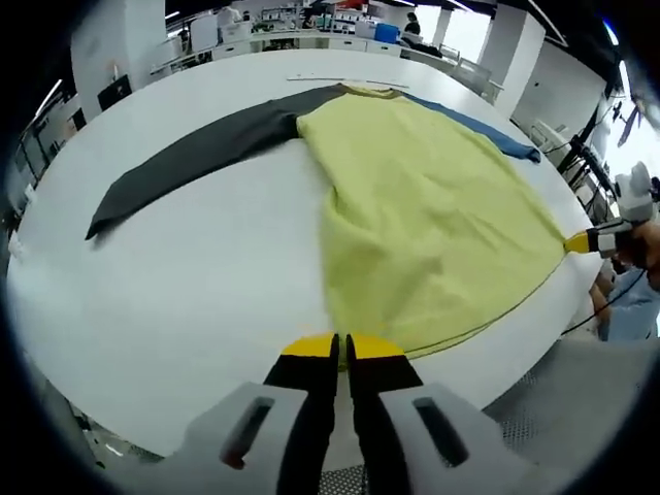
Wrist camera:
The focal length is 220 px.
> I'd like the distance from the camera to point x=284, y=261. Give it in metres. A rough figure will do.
0.14 metres
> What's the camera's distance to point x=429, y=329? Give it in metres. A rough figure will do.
0.13 metres
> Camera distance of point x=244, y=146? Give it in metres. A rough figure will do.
0.21 metres
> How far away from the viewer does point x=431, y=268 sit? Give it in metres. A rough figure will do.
0.14 metres
